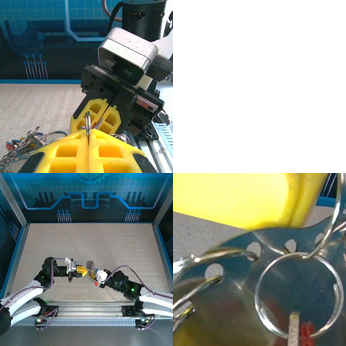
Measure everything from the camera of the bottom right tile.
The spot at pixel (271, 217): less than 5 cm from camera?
Nope
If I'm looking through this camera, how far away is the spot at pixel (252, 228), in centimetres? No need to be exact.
Around 7 cm
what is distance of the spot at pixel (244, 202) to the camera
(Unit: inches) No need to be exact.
Around 3 in
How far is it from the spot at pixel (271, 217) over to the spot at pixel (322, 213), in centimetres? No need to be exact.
Around 70 cm
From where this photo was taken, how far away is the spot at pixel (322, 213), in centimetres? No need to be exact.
Around 74 cm
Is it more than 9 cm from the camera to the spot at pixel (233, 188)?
Nope
